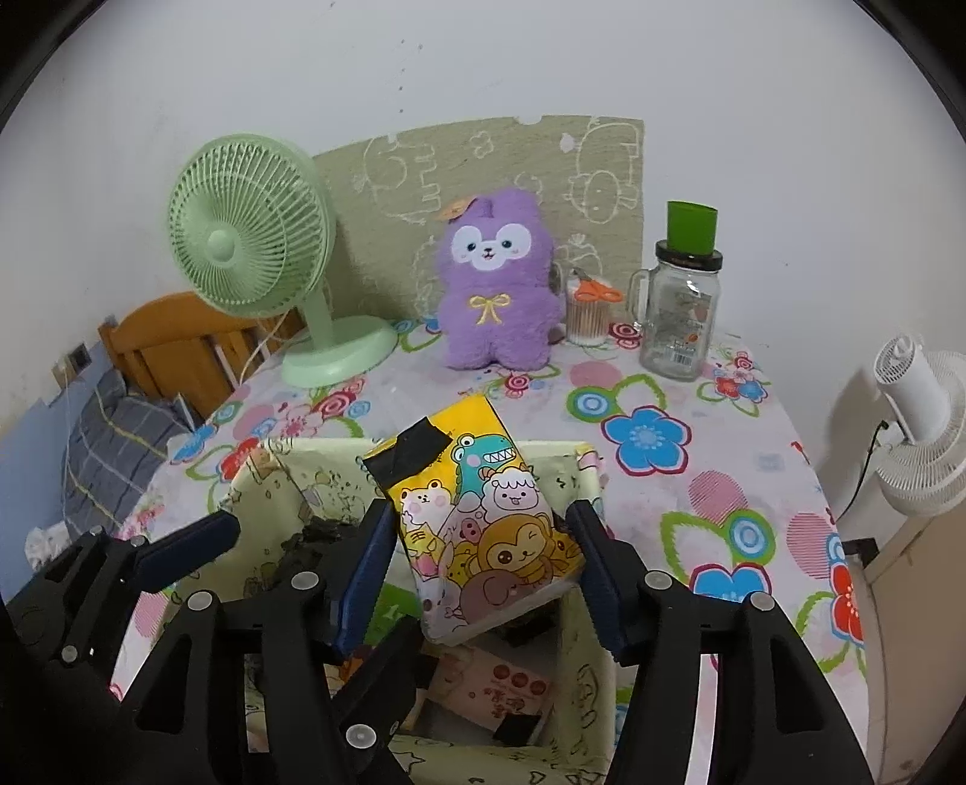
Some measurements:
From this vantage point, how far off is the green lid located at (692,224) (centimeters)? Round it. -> It's about 27 cm away.
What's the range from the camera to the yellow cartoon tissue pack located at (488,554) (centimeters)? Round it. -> It's about 10 cm away.
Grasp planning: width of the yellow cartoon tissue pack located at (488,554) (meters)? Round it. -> About 0.04 m, judging by the image.
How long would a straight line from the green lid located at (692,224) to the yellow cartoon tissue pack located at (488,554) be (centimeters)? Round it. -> roughly 34 cm
